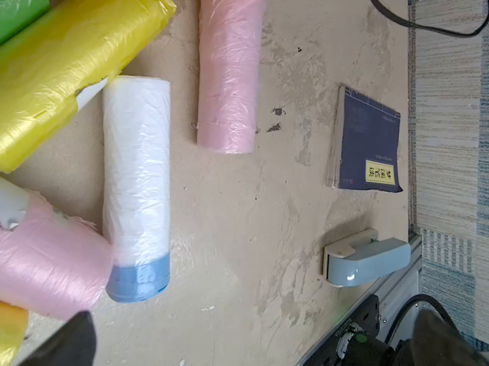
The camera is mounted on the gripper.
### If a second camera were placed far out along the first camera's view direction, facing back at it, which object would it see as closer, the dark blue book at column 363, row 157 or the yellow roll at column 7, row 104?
The dark blue book

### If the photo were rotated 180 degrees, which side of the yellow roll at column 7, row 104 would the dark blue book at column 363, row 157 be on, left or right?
Left

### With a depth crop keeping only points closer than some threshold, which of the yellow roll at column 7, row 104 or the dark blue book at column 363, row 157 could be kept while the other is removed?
The yellow roll

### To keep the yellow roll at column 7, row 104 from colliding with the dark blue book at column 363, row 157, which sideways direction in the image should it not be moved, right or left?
Right

